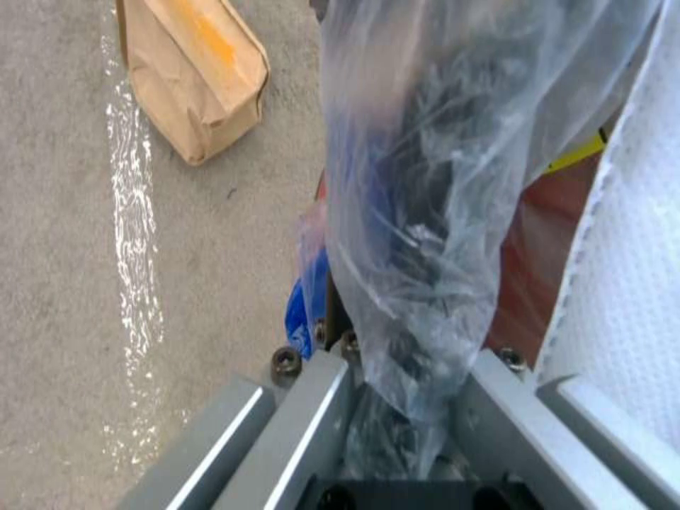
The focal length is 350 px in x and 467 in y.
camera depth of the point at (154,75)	36.5 centimeters
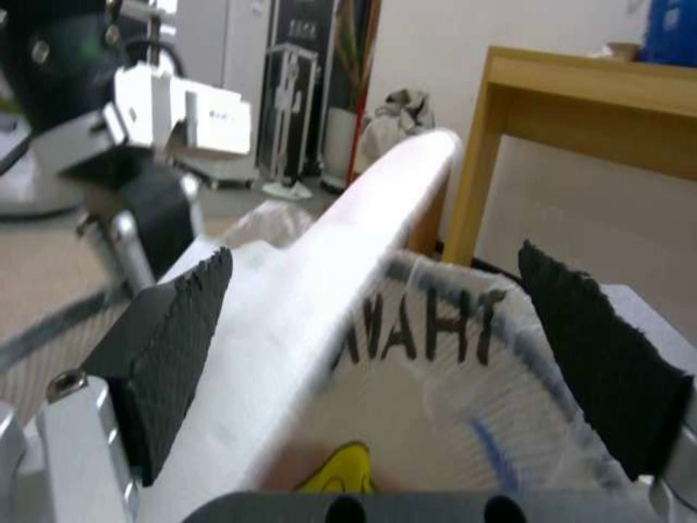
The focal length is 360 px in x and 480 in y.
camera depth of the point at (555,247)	171.0 centimeters
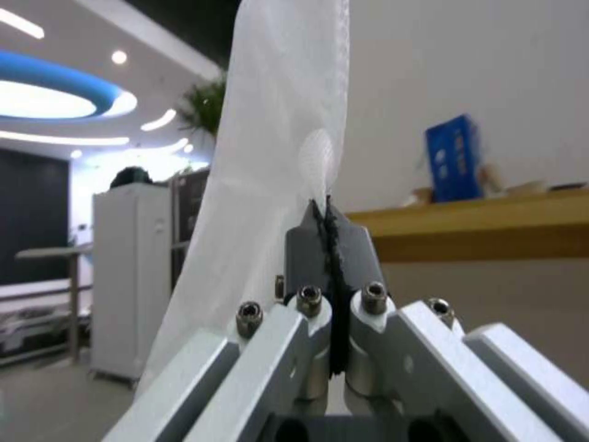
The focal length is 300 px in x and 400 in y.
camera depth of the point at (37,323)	282.1 centimeters
